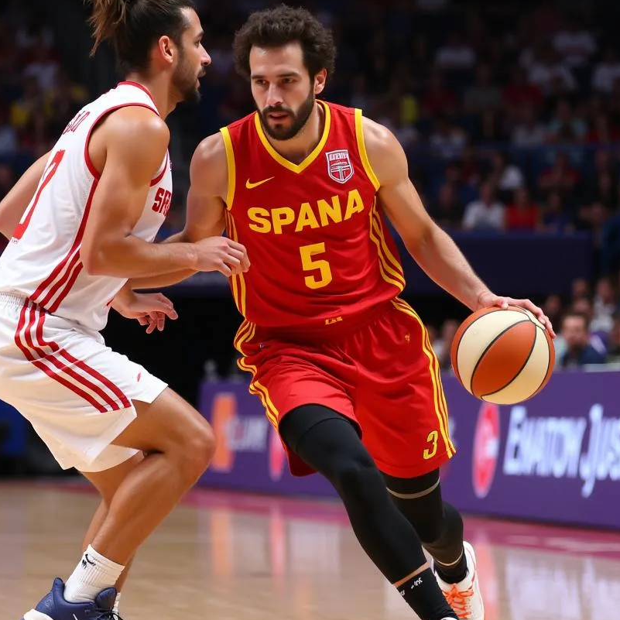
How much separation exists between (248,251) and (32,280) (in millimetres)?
859

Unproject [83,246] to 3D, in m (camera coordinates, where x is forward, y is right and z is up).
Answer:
(4.60, -0.70, 0.20)

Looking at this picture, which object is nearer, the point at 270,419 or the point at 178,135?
the point at 270,419

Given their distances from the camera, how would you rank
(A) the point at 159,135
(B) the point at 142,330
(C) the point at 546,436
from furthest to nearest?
(B) the point at 142,330 → (C) the point at 546,436 → (A) the point at 159,135

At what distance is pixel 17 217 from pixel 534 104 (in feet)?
54.4

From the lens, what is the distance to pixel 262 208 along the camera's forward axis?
17.1ft

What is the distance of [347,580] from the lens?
805 cm

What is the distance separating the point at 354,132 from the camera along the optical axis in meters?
5.29

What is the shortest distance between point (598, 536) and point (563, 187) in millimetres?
8711

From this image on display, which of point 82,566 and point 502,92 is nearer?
point 82,566

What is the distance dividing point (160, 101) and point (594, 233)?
13.6 m

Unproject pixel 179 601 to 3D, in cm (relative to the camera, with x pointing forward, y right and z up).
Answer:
(702, -62, -139)

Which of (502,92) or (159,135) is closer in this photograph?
(159,135)

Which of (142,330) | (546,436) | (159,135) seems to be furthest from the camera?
(142,330)

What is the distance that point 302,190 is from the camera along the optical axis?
5.18 meters

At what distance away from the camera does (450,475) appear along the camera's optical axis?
1263 cm

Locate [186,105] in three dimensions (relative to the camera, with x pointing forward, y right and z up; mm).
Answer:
(20173, -1685, 2780)

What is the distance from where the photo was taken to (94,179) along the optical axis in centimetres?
470

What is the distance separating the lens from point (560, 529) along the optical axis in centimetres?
1112

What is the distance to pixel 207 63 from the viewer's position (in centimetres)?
496

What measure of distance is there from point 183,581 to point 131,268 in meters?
3.64

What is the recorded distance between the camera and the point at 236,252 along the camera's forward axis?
15.4ft

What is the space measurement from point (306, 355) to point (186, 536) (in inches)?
231
